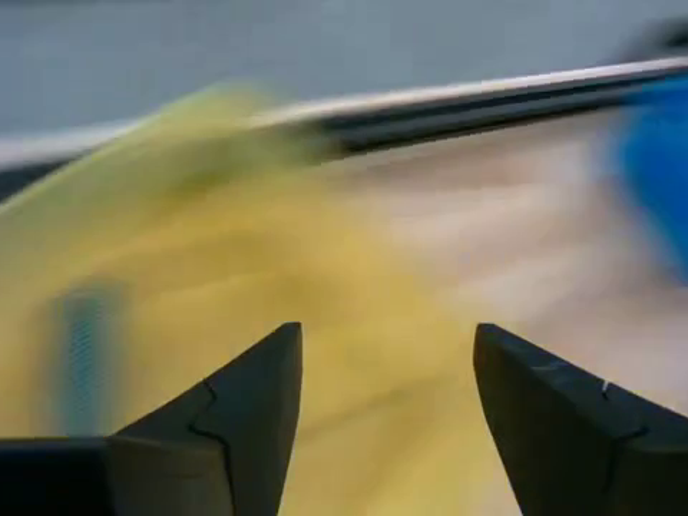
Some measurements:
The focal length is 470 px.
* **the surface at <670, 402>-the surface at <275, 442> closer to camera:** the surface at <275, 442>
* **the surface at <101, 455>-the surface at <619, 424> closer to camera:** the surface at <101, 455>
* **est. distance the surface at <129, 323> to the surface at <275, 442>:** 15.7 centimetres
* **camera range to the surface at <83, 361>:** 19.9 centimetres
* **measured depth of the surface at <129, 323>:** 21.1 centimetres
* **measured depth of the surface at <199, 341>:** 21.7 centimetres
